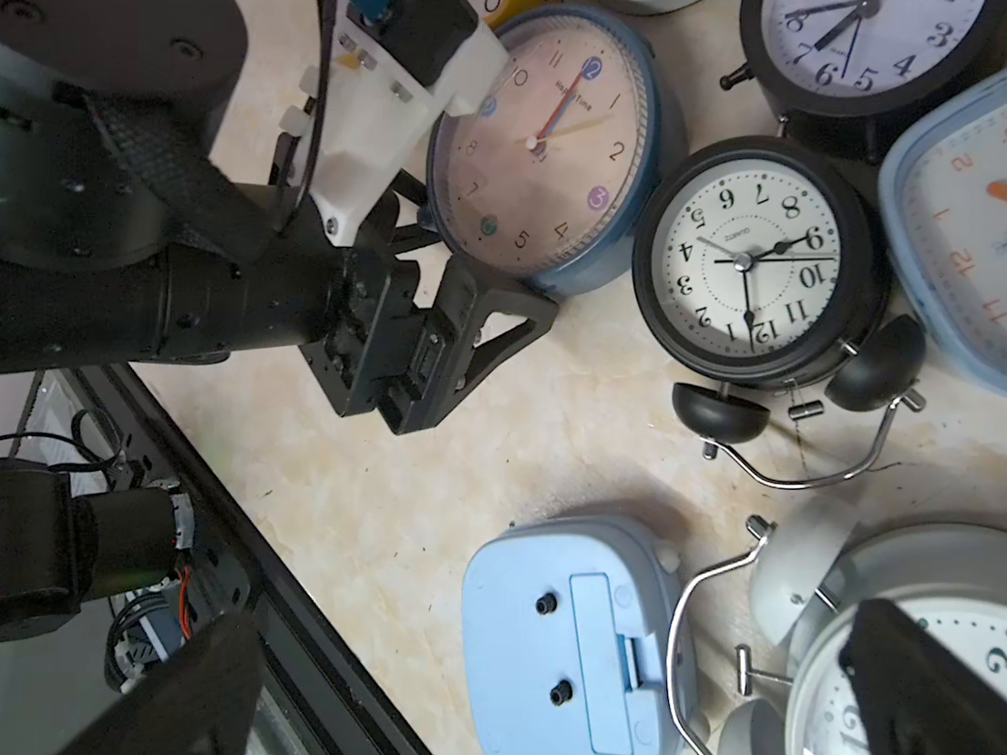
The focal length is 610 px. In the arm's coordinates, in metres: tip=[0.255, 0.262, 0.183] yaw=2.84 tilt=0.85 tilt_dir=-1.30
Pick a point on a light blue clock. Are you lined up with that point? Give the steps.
Light blue clock: at (543, 172)
Where the gripper would land, going straight down: (767, 539)
Gap right in the picture ≈ -0.088 m
Gap up in the picture ≈ 0.139 m
Picture right, in the arm's axes = (cos(yaw), sin(yaw)) = (cos(2.84), sin(2.84)) = (-0.955, 0.297)
Picture up, in the arm's axes = (-sin(yaw), cos(yaw)) = (-0.297, -0.955)
Move = gap right · picture right + gap up · picture up = -0.088 · (-0.955, 0.297) + 0.139 · (-0.297, -0.955) = (0.043, -0.159) m
Goal = tip + move = (0.255, 0.262) + (0.043, -0.159) = (0.298, 0.103) m
Distance to move = √(0.043² + (-0.159)²) = 0.165 m
Lined up (within 0.02 m)? 0.165 ≥ 0.02, so no
